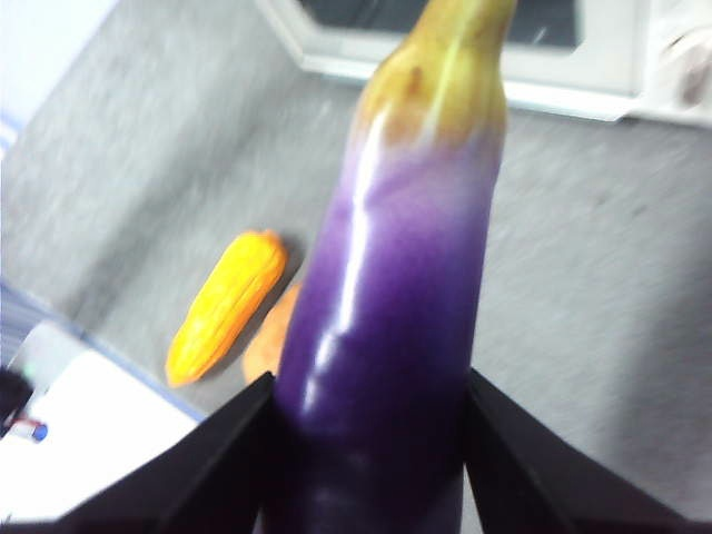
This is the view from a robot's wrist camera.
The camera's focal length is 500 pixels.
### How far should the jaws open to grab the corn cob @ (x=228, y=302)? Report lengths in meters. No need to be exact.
Around 0.04 m, I'd say.

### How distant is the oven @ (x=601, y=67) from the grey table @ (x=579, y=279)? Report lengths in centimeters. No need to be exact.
Best guess: 13 cm.

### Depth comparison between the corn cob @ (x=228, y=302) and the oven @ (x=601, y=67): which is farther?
The corn cob, by depth.

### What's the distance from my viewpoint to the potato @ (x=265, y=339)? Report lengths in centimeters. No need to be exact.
That's 34 cm.

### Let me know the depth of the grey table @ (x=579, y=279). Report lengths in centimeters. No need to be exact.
Roughly 33 cm.

